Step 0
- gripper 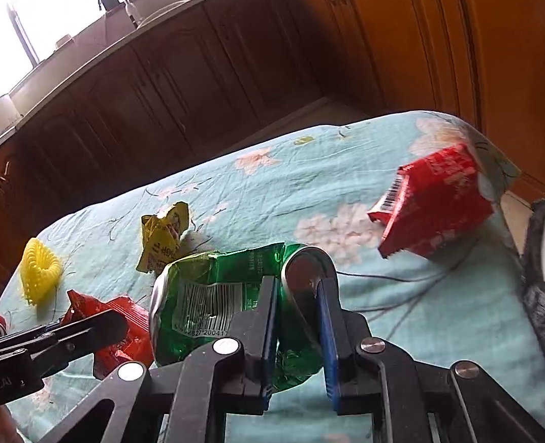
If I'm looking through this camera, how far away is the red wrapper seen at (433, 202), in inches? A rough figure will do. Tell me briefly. Roughly 6 inches.
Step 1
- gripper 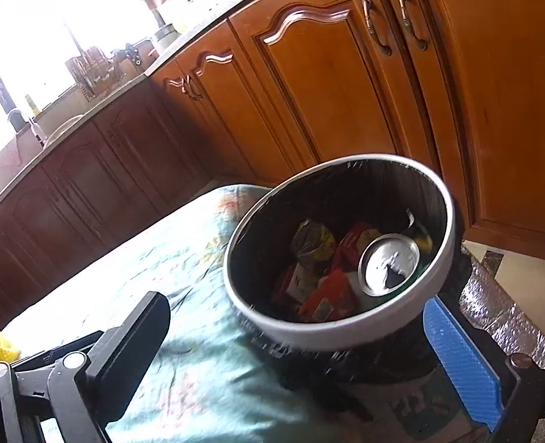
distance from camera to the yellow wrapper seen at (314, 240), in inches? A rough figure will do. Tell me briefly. That's 14 inches.
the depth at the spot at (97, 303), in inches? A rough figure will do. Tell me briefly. Its depth is about 17 inches.
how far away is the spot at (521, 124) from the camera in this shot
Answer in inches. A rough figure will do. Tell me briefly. It's 15 inches away.
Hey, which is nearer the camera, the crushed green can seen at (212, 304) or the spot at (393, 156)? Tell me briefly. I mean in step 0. Closer: the crushed green can seen at (212, 304)
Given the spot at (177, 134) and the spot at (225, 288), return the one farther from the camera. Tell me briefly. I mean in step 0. the spot at (177, 134)
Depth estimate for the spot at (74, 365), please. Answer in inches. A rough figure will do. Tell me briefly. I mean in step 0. About 10 inches.
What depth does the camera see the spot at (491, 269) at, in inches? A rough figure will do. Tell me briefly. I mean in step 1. 24 inches from the camera.
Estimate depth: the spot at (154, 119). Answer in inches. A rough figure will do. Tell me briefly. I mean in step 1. 59 inches, roughly.
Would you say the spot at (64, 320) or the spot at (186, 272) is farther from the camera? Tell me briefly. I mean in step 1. The spot at (64, 320), it's more distant.
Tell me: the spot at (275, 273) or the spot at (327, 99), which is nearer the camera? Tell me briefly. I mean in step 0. The spot at (275, 273) is the nearer one.
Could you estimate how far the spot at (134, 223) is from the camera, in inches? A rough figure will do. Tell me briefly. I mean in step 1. That's 61 inches.
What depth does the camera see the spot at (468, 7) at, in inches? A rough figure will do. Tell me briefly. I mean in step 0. Approximately 17 inches.
